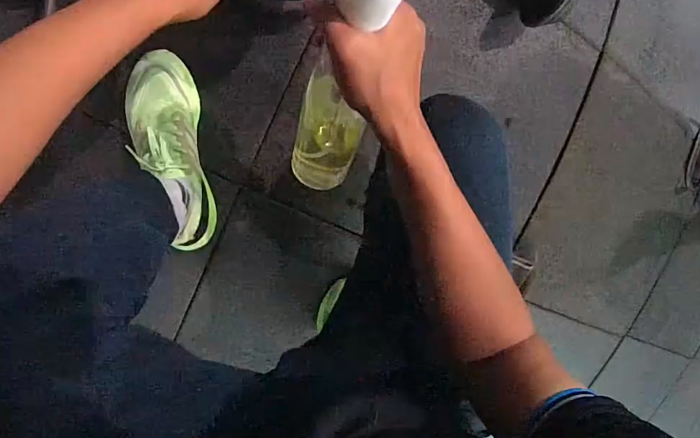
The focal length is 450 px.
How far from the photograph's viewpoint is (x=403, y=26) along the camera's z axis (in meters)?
0.321

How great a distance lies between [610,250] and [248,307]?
0.758 metres

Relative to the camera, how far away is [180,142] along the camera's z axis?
1.857ft

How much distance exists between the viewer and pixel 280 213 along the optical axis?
0.705 meters

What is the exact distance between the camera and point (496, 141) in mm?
735

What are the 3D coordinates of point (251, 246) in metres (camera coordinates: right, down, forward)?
(-0.158, 0.046, 0.713)

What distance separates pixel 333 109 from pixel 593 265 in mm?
725

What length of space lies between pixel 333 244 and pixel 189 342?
0.323 m

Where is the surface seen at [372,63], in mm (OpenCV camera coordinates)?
(18, -114, 316)

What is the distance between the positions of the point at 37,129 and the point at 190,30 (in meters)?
0.474

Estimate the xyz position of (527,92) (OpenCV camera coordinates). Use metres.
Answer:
(0.319, -0.210, 0.720)

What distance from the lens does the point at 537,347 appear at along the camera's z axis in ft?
1.162

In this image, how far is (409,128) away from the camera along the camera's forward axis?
1.127ft

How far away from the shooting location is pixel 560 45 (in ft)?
2.311

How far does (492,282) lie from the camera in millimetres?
372

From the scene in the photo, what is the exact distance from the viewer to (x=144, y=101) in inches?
22.25

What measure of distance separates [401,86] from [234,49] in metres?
0.383
